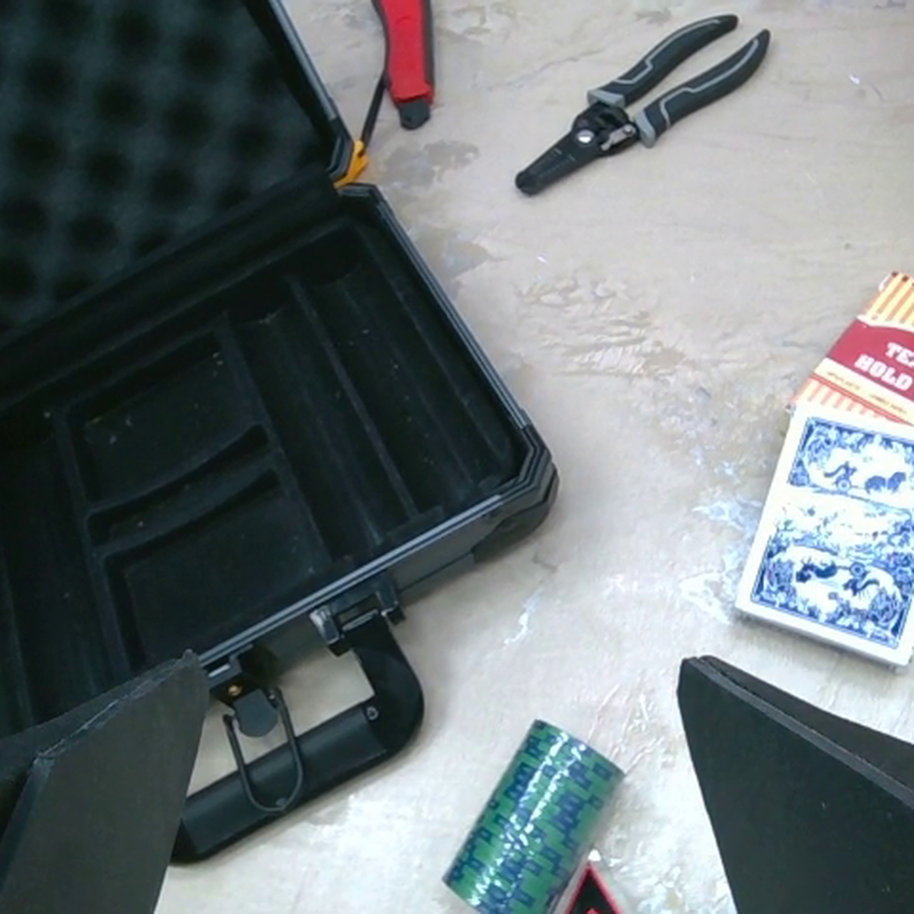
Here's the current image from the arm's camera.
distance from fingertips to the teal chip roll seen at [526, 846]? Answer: 17.5 cm
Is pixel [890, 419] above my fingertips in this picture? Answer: yes
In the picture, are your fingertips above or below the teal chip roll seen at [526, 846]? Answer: above
